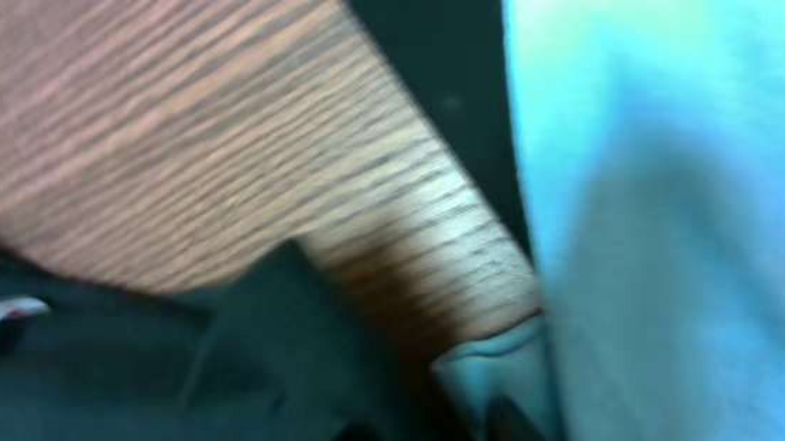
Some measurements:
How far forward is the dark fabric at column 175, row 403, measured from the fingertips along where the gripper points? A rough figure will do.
approx. 2 cm
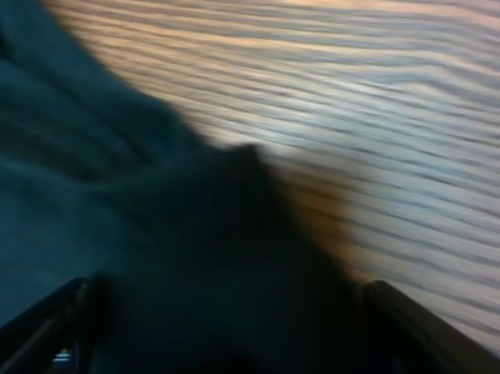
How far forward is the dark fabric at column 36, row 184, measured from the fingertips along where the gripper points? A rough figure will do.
approx. 3 cm
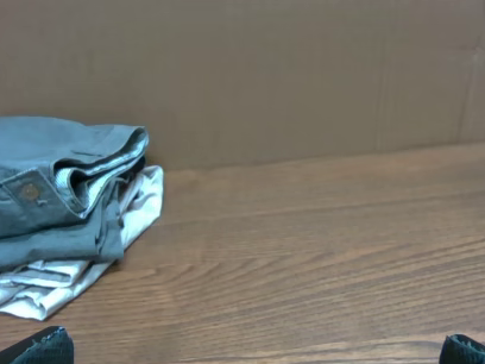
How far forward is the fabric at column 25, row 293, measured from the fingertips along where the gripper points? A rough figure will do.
approx. 22 cm
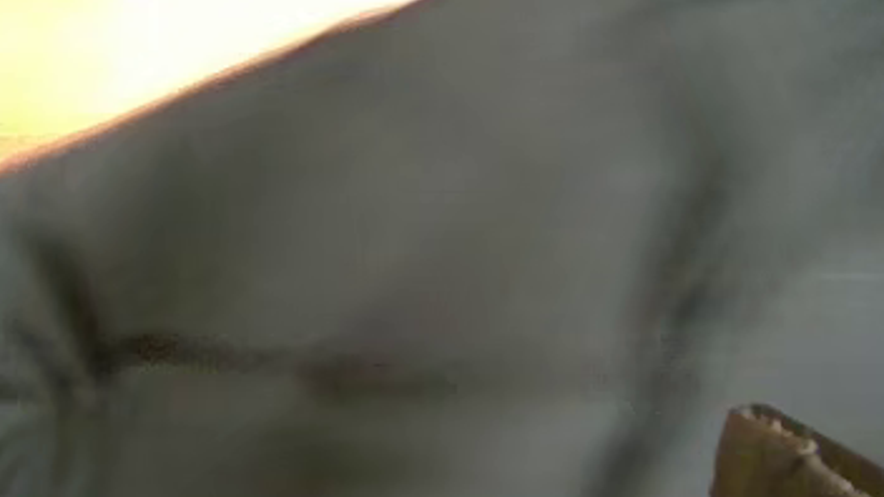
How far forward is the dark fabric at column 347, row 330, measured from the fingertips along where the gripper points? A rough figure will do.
approx. 14 cm
